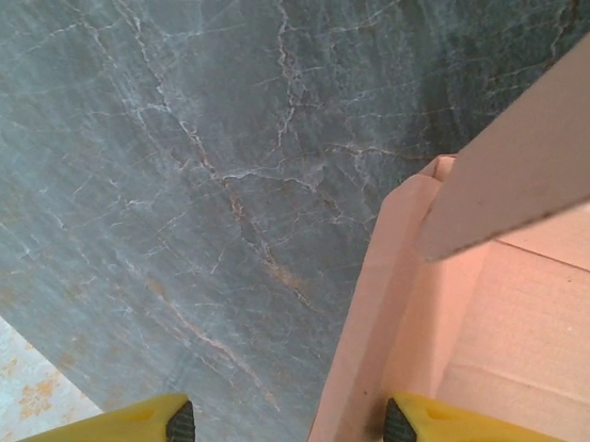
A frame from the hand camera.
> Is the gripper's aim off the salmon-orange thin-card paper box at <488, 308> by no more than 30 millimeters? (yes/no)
No.
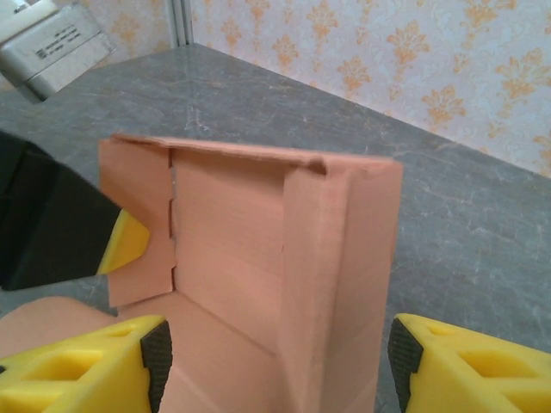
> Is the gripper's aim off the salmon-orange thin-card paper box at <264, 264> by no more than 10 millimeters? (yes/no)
No.
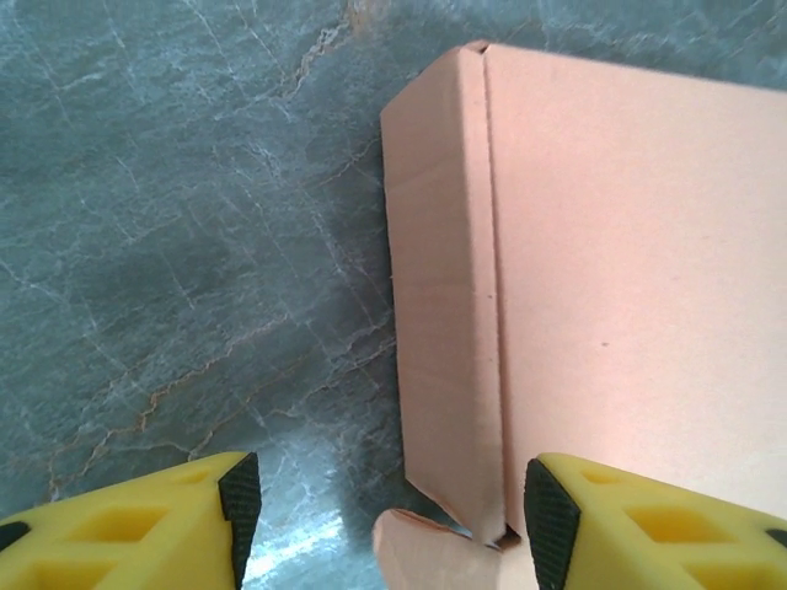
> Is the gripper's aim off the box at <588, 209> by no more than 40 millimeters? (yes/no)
No.
